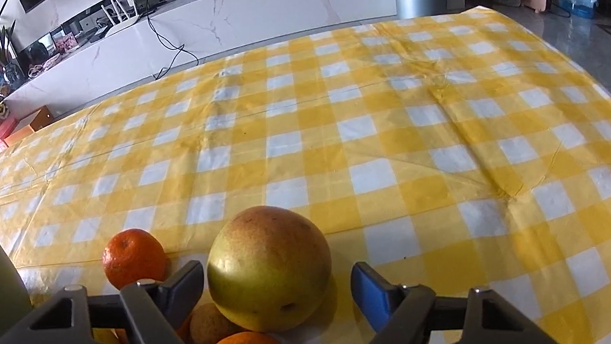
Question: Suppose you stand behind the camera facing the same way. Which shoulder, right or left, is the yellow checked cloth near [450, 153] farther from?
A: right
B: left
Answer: B

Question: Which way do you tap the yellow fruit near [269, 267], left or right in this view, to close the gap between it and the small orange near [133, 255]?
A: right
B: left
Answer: B

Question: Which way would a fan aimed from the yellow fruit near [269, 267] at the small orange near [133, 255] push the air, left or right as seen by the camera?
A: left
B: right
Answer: A

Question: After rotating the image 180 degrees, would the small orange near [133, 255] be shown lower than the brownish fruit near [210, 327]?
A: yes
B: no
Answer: A

